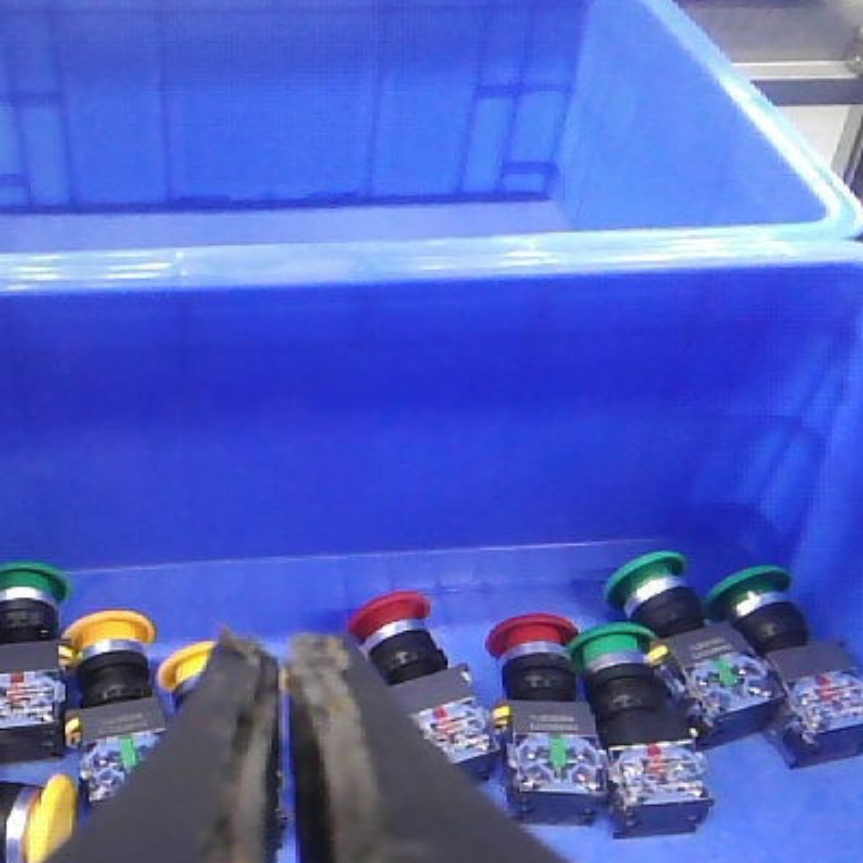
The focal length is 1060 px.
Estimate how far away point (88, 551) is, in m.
0.481
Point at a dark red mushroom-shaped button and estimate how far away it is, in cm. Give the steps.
Pixel: (401, 605)
Edges: (349, 626), (426, 598)
Size in pixels = √((426 − 349)² + (626 − 598)²) = 82 px
Real size ≈ 3.5 cm
Distance from the camera = focal length × real size / size in pixels = 1060 × 3.5 / 82 = 45.2 cm
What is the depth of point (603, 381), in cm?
44.0
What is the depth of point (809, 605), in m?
0.467
